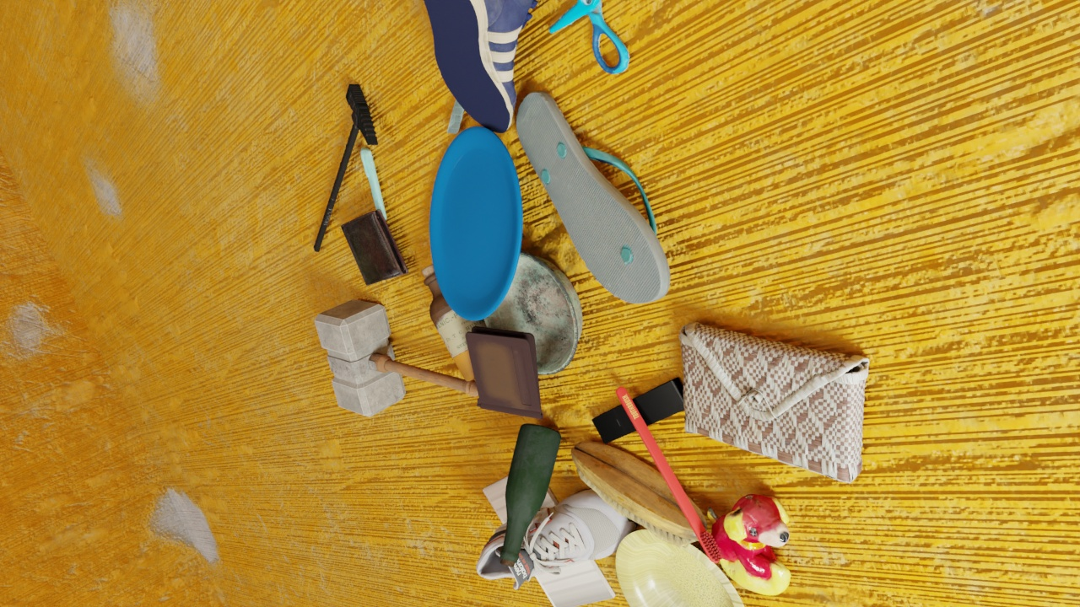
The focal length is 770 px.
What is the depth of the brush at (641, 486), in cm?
90.2
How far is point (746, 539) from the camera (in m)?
0.78
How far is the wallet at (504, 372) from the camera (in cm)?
94.3
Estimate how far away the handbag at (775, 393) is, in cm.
74.0
